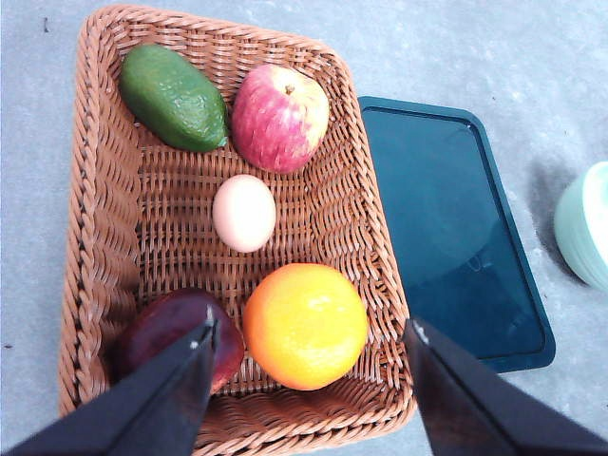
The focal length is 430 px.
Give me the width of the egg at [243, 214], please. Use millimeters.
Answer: about 43 mm
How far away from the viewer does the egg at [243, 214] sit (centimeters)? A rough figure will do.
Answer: about 29 cm
